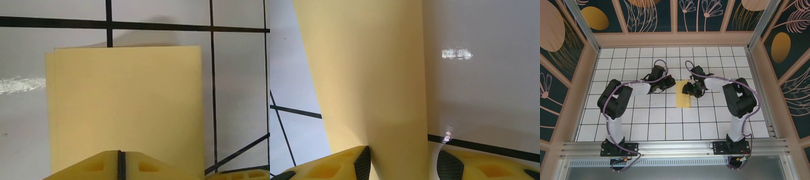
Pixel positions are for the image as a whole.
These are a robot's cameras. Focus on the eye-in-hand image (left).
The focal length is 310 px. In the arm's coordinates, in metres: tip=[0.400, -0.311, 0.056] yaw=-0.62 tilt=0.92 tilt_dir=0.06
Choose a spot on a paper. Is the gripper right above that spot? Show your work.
Paper: pixel (122, 100)
Spot straight below the gripper: (42, 143)
Gap right in the image ≈ 0.046 m
Gap up in the image ≈ 0.015 m
Image right, in the arm's axes = (cos(yaw), sin(yaw)) = (cos(-0.62), sin(-0.62)) = (0.814, -0.581)
Image up, in the arm's axes = (-sin(yaw), cos(yaw)) = (0.581, 0.814)
Move = gap right · image right + gap up · image up = 0.046 · (0.814, -0.581) + 0.015 · (0.581, 0.814) = (0.046, -0.015) m
Target = tip + move = (0.400, -0.311) + (0.046, -0.015) = (0.446, -0.326) m
Length of the move = √(0.046² + (-0.015)²) = 0.048 m
Lined up (within 0.02 m)? 0.048 ≥ 0.02, so no
